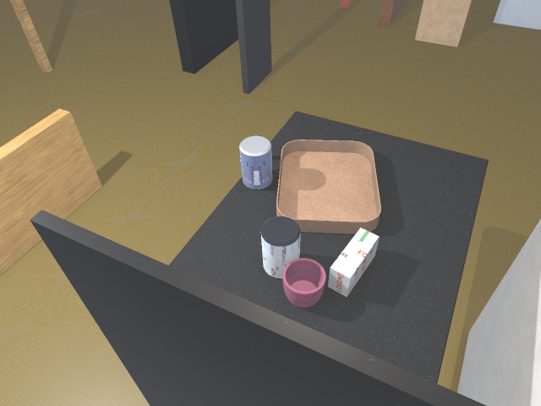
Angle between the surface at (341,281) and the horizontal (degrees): 90°
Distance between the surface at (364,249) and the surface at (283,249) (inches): 6.3 inches
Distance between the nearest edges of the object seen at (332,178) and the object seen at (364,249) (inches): 1.4 inches
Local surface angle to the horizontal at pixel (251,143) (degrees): 0°
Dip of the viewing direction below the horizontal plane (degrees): 45°
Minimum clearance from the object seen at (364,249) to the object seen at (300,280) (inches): 0.4 inches
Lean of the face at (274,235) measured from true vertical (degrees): 90°
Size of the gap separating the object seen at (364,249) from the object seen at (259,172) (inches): 10.5 inches
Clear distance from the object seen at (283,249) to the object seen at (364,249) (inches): 2.7 inches
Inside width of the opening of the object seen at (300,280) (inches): 2.7 inches
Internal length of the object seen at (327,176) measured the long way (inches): 10.9 inches
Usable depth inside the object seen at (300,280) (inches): 2.2 inches
